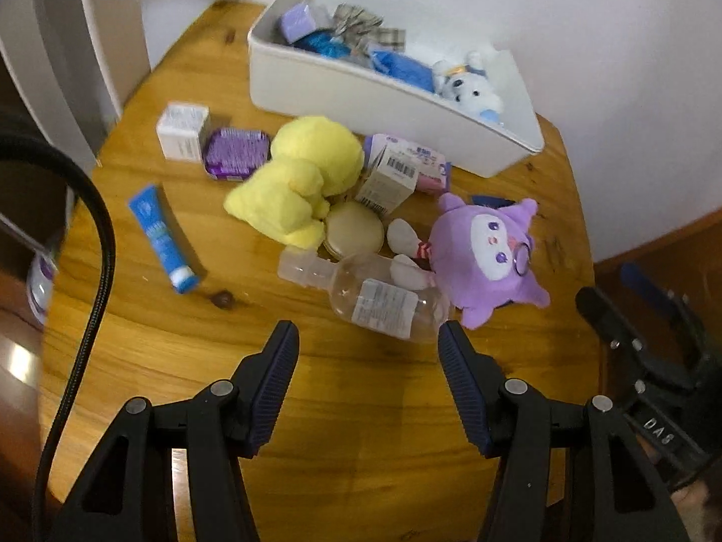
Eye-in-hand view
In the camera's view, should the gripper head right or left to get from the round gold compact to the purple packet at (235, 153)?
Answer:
left
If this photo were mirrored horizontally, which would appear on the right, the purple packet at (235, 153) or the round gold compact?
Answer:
the purple packet
